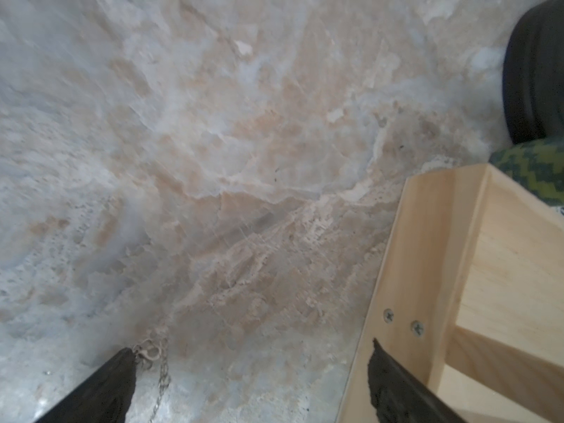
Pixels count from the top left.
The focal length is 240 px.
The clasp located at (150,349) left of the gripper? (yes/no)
Yes.
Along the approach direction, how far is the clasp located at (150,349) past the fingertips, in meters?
I'd say 0.007 m.
